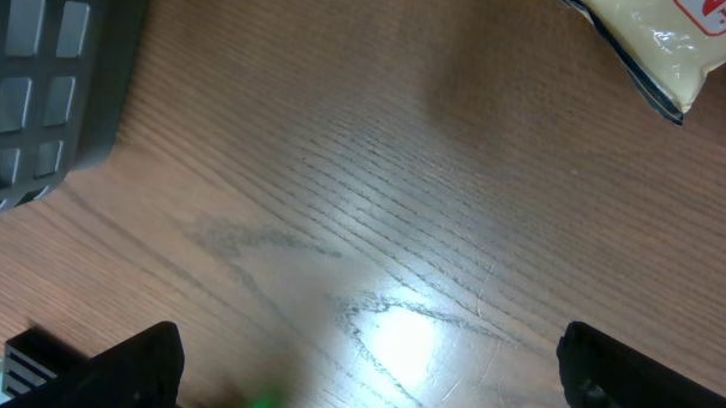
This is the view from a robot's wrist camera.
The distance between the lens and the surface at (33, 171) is 20.2 cm.
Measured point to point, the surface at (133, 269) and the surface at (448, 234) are 22.9 cm apart.
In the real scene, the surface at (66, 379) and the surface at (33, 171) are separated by 18.6 cm, point to point.
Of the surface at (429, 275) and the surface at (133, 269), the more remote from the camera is the surface at (133, 269).
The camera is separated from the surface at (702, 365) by 19.7 cm.
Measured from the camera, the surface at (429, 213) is 21.4 cm away.
